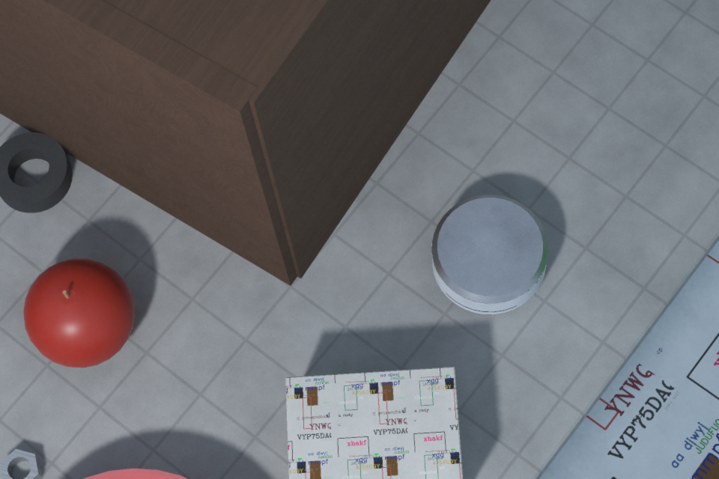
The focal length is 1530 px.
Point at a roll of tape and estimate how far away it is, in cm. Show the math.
Pixel: (45, 188)
Opposite edges: (36, 132), (36, 212)
Apparent span = 212 - 132 = 80 px
Actual span ~ 6.3 cm
Distance = focal length * actual span / apparent span = 1530 * 6.3 / 80 = 120.5 cm
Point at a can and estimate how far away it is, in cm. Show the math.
Pixel: (489, 254)
Opposite edges: (489, 194), (489, 314)
Apparent span = 314 - 194 = 120 px
Actual span ~ 8.8 cm
Distance = focal length * actual span / apparent span = 1530 * 8.8 / 120 = 112.2 cm
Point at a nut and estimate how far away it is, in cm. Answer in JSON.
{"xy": [19, 458], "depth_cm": 110.4}
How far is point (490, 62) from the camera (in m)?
1.21
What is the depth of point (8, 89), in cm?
113.2
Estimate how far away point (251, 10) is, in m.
0.89
